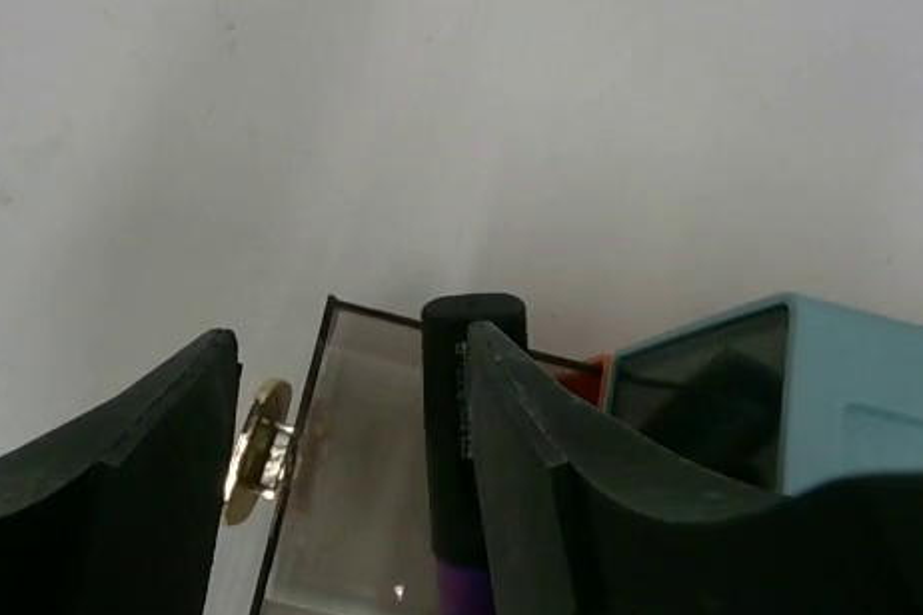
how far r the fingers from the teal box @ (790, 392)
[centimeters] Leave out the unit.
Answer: 7.4
